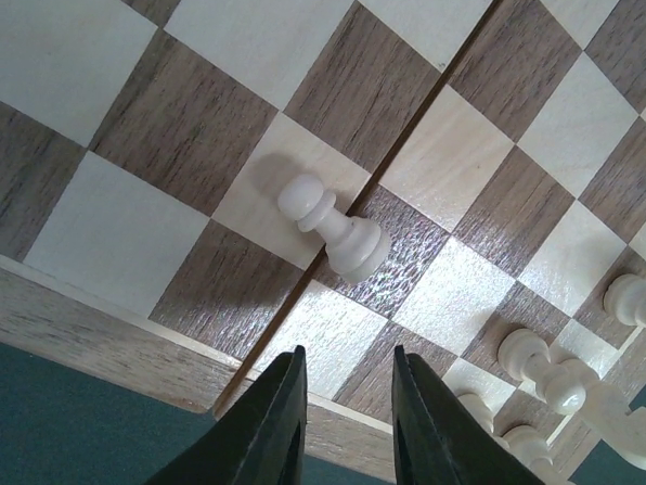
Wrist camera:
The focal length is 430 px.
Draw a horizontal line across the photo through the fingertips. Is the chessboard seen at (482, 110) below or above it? Above
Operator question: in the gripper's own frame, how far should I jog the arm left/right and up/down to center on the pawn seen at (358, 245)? 0.1 cm right; 2.1 cm up
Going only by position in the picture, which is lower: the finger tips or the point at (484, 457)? The point at (484, 457)
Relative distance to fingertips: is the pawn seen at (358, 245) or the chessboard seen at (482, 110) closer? The pawn
